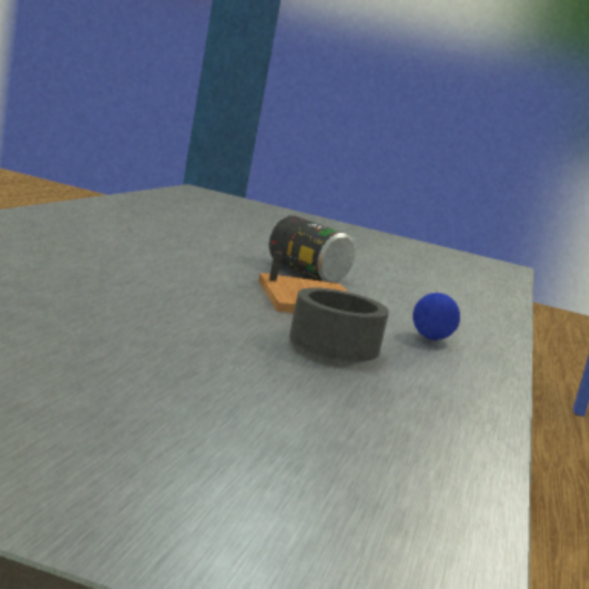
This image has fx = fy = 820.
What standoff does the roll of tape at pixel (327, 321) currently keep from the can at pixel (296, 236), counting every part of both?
208 mm
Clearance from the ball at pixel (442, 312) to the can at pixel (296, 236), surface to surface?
184 mm
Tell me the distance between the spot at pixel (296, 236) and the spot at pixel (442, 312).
289 mm
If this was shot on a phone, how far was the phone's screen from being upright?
14°
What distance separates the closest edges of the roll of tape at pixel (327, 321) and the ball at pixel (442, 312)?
76 mm
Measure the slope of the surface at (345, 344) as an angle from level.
90°
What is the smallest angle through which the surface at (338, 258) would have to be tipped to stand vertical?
0°
